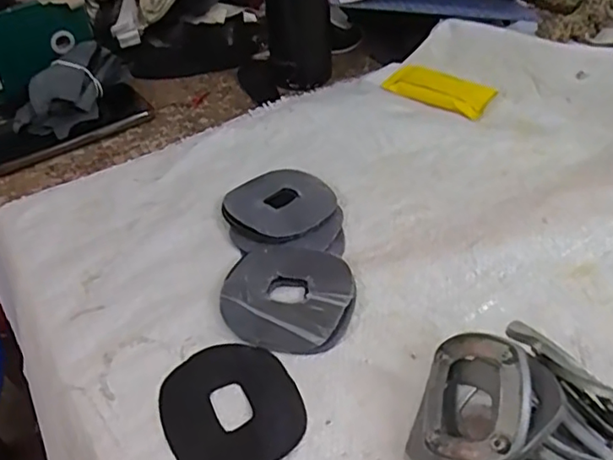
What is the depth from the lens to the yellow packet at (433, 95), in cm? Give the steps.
Edges: (391, 74), (486, 106)
Real size parallel to the image plane: about 9.7 cm
Size in pixels = sqrt((486 - 391)^2 + (106 - 74)^2) = 100 px
Focal length: about 590 px
Distance from the camera = focal length * real size / size in pixels = 590 * 9.7 / 100 = 57.2 cm
